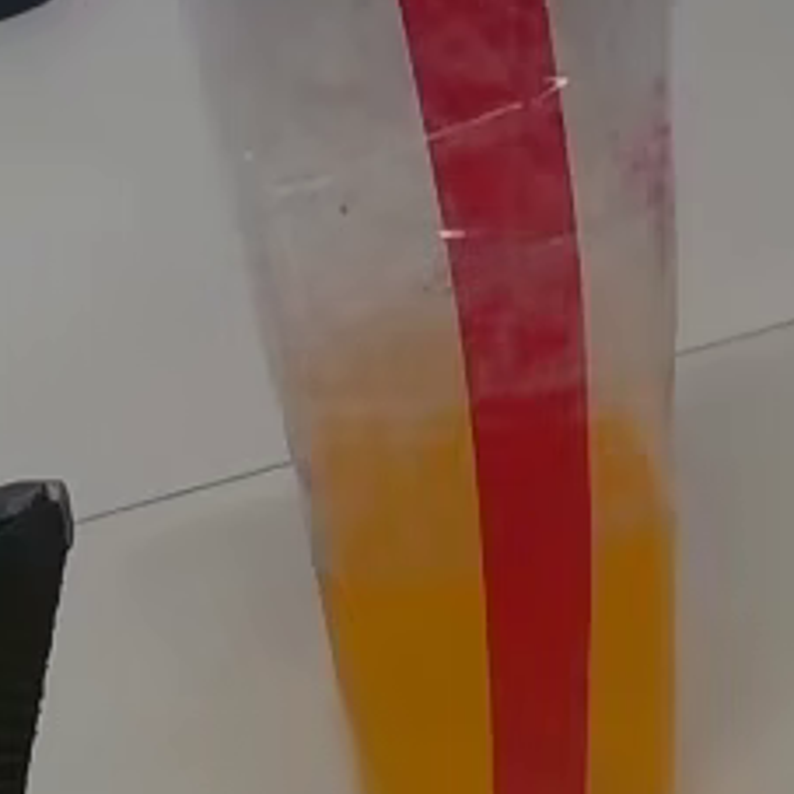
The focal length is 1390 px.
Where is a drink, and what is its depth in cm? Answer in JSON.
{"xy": [480, 673], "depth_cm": 15.8}
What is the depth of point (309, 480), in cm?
14.5
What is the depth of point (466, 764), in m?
0.166
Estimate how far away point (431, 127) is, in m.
0.123
